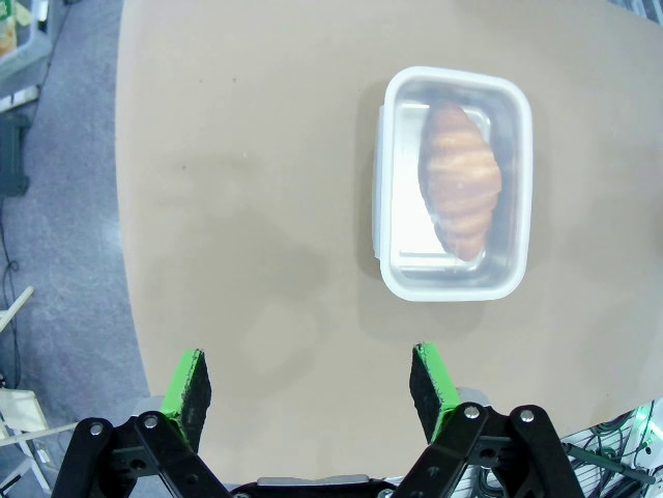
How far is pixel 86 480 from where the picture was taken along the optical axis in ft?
0.221

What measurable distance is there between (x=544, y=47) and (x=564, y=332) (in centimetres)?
32.8

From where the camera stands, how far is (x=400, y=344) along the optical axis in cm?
37.7

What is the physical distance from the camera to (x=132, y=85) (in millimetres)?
321

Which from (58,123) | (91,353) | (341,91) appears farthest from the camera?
(91,353)

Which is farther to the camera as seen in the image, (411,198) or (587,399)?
(587,399)

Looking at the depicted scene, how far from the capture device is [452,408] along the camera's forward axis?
9.9 cm

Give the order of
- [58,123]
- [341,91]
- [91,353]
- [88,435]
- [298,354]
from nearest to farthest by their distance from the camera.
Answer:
[88,435], [341,91], [298,354], [58,123], [91,353]

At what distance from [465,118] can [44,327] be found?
1.746 meters

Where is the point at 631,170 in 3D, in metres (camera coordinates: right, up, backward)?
(0.376, 0.105, -0.341)

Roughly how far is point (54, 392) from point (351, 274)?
176.4 centimetres

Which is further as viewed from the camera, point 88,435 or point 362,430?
point 362,430

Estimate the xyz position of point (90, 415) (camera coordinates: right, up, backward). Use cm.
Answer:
(-107.2, -72.9, -139.5)

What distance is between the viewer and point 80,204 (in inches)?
48.93

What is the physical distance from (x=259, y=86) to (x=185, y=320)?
0.799 feet

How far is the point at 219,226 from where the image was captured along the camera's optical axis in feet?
1.152

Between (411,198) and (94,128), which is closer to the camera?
(411,198)

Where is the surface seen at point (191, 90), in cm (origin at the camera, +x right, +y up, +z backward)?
(-12.8, 16.1, -32.5)

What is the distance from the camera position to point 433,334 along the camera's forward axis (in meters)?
0.375

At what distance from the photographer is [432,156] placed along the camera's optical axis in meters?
0.339

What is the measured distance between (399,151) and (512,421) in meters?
0.289

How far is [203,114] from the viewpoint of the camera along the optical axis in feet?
1.084

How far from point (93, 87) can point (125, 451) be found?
1542 millimetres
